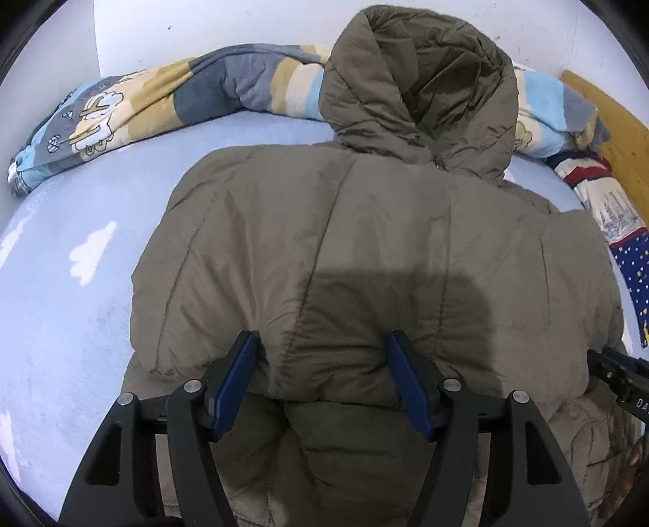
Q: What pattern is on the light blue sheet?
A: It has white cloud-like shapes.
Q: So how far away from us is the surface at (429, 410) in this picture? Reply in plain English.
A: The depth of the surface at (429, 410) is 2.4 inches.
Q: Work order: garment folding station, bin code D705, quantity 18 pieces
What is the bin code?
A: The bin code is D705.
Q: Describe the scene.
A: A puffy olive-brown garment with a high collar lies on a light blue sheet with white cloud shapes. Patterned, colourful fabric runs along the far edge, in front of a white surface. Black gripper fingers with blue pads reach in from the bottom of the view.
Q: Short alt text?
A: Gripper fingers over an olive-brown puffer garment
